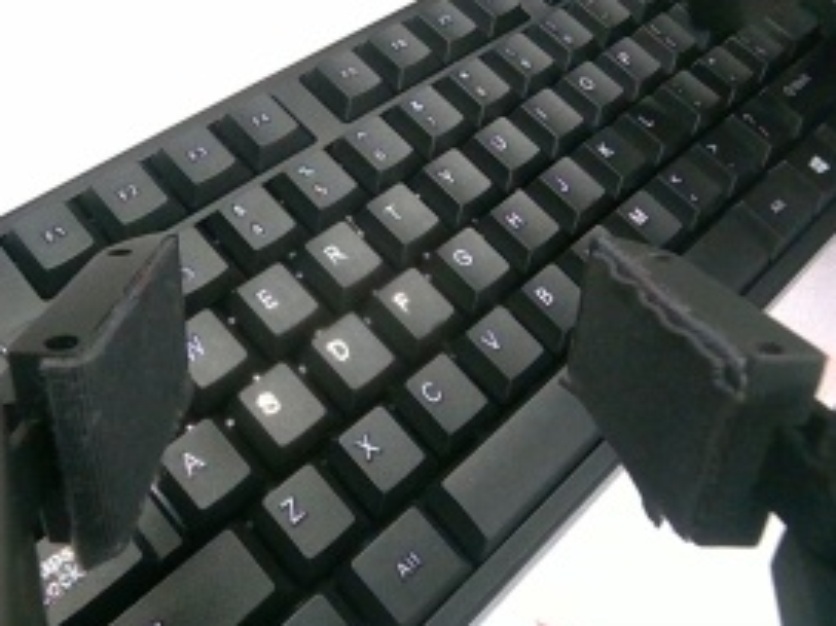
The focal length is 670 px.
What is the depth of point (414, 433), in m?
0.138
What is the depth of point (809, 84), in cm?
19.9
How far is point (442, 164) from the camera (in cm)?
16.3
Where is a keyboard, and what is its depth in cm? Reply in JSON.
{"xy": [387, 195], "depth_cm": 15.7}
